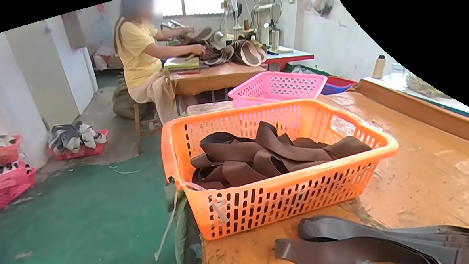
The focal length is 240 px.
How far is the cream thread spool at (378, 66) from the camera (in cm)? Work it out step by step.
Endpoints: (382, 54), (376, 79)
True span ≈ 12.9 cm
Apparent span = √((382 − 376)² + (79 − 54)²) = 26 px
Depth = focal length × true span / apparent span = 240 × 12.9 / 26 = 119.1 cm
